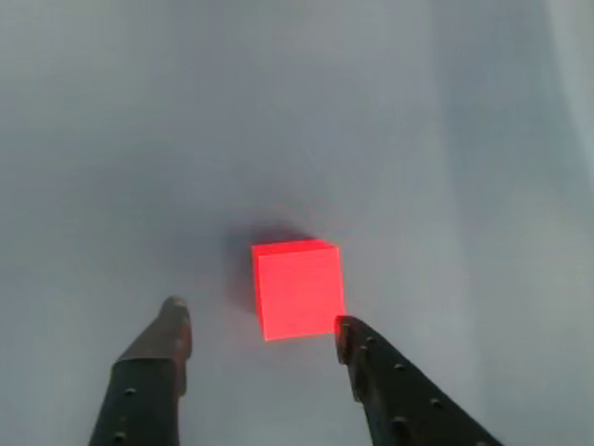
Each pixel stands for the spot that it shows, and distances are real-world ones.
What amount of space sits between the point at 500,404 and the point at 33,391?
0.192 m

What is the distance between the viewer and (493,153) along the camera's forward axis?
0.185 m

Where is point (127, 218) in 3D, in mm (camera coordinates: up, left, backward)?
(2, 68, -157)

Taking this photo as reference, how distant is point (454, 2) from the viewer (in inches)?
6.93

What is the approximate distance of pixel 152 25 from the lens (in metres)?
0.151

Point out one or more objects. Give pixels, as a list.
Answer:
- red cube (297, 287)

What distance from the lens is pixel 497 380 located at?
0.193 meters

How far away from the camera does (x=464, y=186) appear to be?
184 mm

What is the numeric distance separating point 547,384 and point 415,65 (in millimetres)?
152

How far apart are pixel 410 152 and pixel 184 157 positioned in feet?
0.320

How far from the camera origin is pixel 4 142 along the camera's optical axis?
0.145 m

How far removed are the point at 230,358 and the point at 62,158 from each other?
0.105 m

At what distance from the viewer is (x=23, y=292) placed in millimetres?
151

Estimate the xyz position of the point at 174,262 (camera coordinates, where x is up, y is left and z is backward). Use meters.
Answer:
(-0.016, 0.050, -0.162)

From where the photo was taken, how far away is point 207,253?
16.4cm
